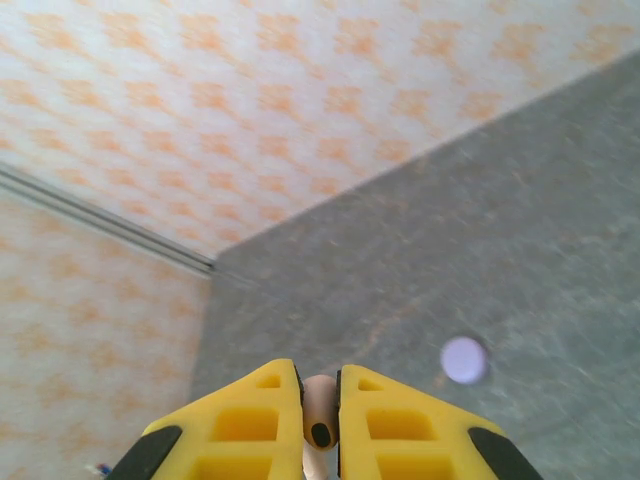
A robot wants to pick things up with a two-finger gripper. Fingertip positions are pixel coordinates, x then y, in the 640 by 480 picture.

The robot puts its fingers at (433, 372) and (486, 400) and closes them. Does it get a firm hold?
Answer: No

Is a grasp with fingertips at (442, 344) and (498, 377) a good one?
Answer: Yes

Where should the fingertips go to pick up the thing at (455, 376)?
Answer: [[454, 390], [479, 333]]

